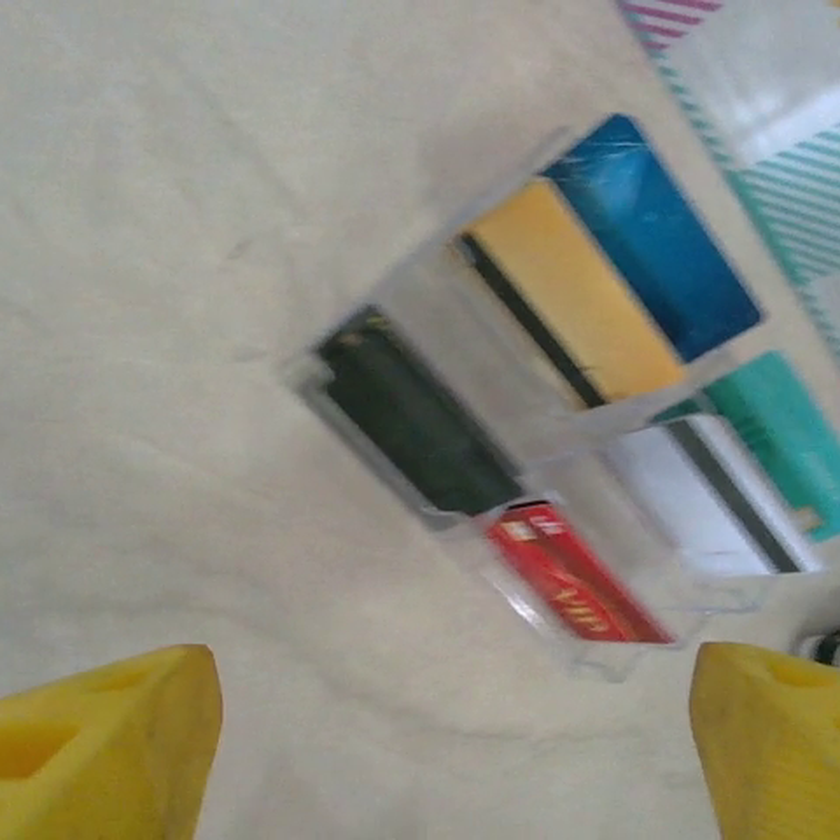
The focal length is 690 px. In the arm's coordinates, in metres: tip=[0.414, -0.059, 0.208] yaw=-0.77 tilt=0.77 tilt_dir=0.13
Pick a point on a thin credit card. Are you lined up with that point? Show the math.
Thin credit card: pixel (534, 538)
Spot straight below the gripper: (191, 572)
Error right in the picture ≈ 0.126 m
Error up in the picture ≈ 0.009 m
Picture right, in the arm's axes = (cos(yaw), sin(yaw)) = (cos(-0.77), sin(-0.77)) = (0.718, -0.696)
Picture up, in the arm's axes = (-sin(yaw), cos(yaw)) = (0.696, 0.718)
Move = error right × picture right + error up × picture up = 0.126 × (0.718, -0.696) + 0.009 × (0.696, 0.718) = (0.097, -0.081) m
Target = tip + move = (0.414, -0.059) + (0.097, -0.081) = (0.511, -0.140) m
Distance to move = √(0.097² + (-0.081)²) = 0.126 m
Lined up (within 0.02 m)? 0.126 ≥ 0.02, so no
